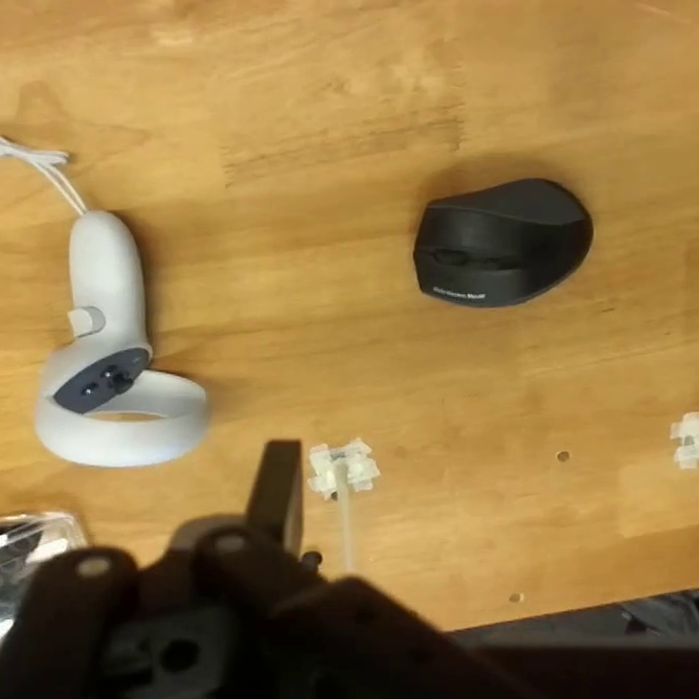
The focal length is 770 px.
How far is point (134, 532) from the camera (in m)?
0.538
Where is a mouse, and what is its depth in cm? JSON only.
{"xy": [502, 233], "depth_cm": 41.5}
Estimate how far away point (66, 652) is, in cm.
9.0
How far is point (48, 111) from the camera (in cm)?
39.6
